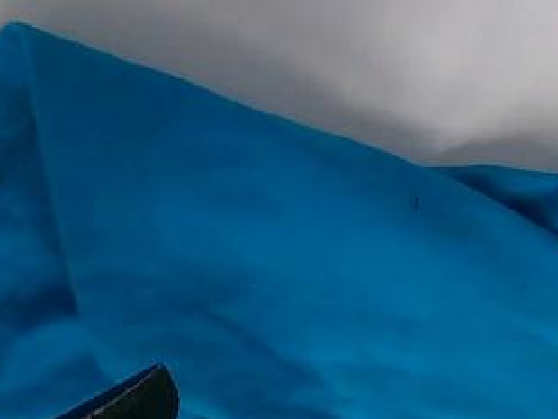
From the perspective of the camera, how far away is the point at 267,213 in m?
0.18

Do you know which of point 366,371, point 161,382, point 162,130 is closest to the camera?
point 161,382

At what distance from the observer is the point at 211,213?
0.580ft

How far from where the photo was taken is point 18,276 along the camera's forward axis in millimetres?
191

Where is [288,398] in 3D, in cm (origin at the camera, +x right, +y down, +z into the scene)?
(0.3, 5.2, 19.3)

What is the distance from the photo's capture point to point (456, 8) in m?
0.18

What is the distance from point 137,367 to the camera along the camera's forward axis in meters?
0.18

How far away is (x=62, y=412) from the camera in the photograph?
202 millimetres

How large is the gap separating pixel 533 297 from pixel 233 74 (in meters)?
0.10

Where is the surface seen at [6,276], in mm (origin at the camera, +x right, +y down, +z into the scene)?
(-69, 18, 191)

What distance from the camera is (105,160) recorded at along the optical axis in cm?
17.0

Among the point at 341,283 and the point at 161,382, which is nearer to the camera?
the point at 161,382

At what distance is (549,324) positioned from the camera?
188 millimetres

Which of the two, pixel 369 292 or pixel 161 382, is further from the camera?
pixel 369 292

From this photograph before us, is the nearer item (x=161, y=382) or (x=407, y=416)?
(x=161, y=382)

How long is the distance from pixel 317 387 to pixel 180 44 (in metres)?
0.10

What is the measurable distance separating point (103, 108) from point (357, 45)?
6.4cm

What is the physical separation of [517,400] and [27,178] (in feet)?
0.48

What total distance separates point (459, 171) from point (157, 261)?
0.08 meters

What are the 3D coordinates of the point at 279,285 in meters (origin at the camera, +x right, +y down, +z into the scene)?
(0.001, 0.020, 0.185)

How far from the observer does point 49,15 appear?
7.03 inches

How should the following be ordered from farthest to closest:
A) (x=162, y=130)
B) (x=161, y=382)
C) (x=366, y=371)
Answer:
(x=366, y=371)
(x=162, y=130)
(x=161, y=382)
